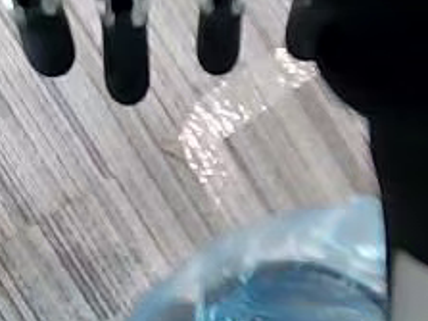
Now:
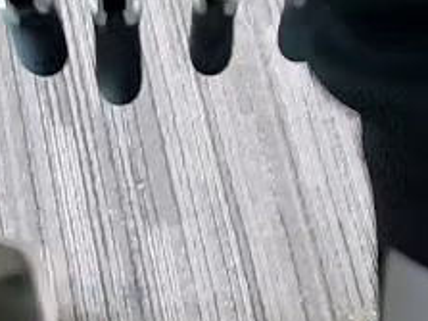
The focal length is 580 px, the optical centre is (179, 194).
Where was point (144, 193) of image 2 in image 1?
out of view
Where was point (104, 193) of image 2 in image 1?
out of view
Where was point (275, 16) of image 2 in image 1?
out of view
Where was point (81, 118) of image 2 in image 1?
out of view
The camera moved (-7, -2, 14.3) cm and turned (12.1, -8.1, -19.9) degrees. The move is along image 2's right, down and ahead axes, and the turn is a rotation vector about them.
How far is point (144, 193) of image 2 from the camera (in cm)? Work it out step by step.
In image 1: out of view, so can't triangulate
Depth by eye ≈ 46.8 cm
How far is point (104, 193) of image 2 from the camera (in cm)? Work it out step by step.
In image 1: out of view, so can't triangulate
Depth by eye ≈ 45.7 cm
